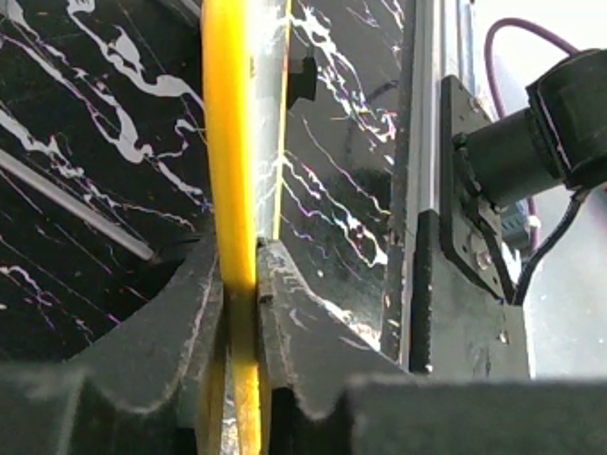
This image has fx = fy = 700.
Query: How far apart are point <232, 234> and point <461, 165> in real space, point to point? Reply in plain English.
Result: A straight line from point <232, 234> to point <461, 165> would be 44.8 centimeters long.
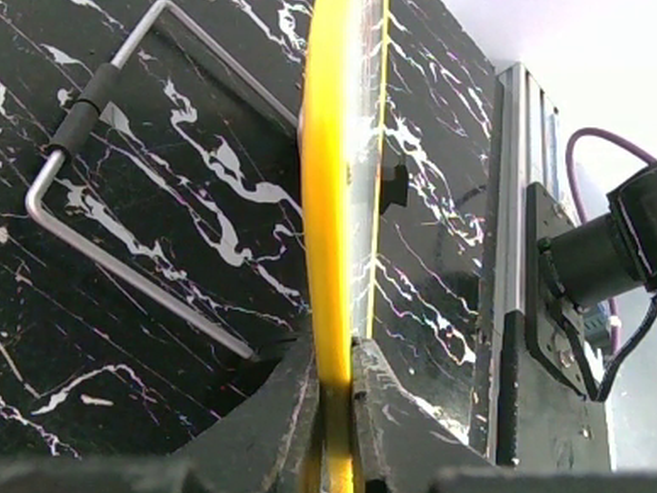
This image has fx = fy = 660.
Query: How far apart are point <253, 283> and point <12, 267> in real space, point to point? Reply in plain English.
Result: A straight line from point <253, 283> to point <12, 267> would be 10.7 centimeters long.
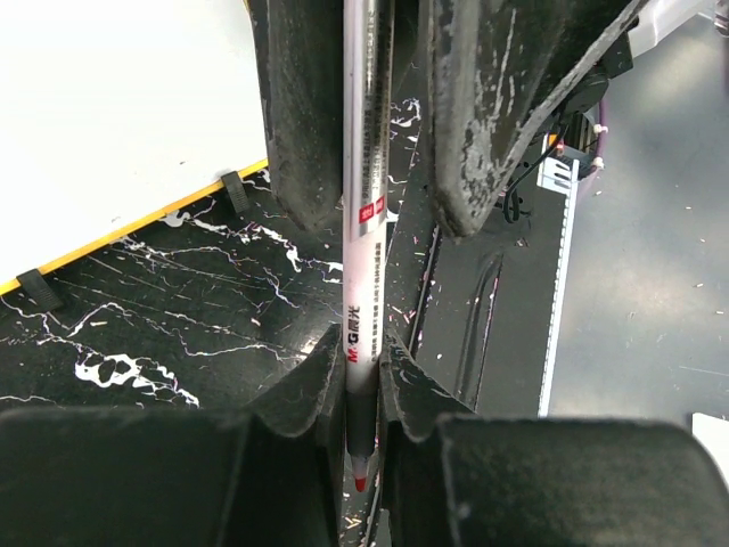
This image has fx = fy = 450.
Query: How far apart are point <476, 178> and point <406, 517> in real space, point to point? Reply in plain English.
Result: A straight line from point <476, 178> to point <406, 517> would be 5.3 centimeters long.
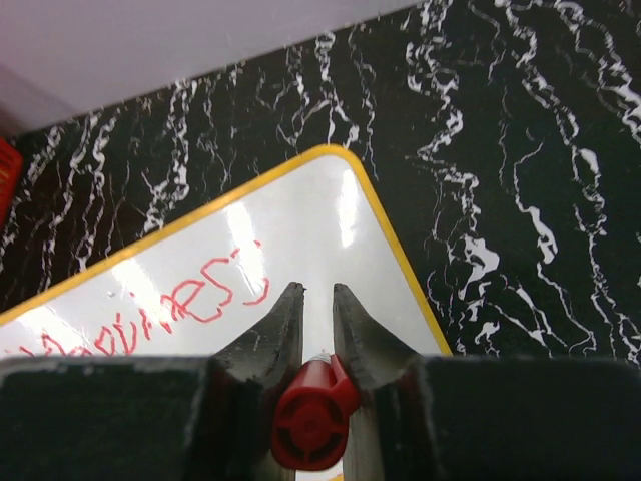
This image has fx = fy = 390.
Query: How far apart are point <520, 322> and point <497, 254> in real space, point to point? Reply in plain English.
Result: A straight line from point <520, 322> to point <497, 254> would be 5.9 centimeters long.
